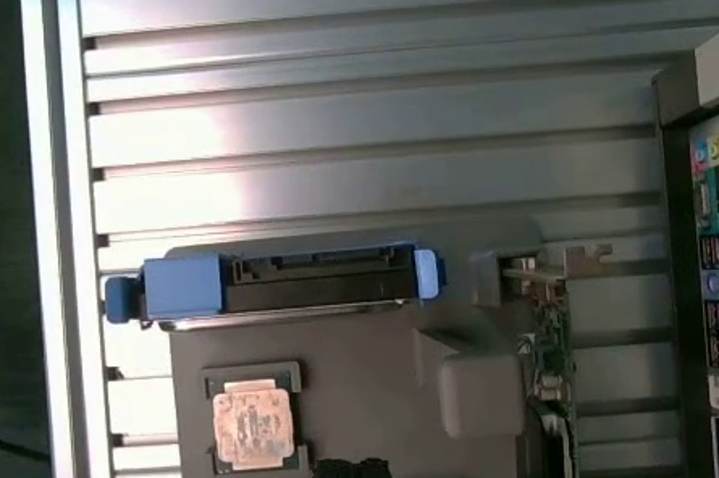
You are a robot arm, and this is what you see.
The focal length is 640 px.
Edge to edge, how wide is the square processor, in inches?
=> About 1.7 inches
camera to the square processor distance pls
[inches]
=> About 13.9 inches
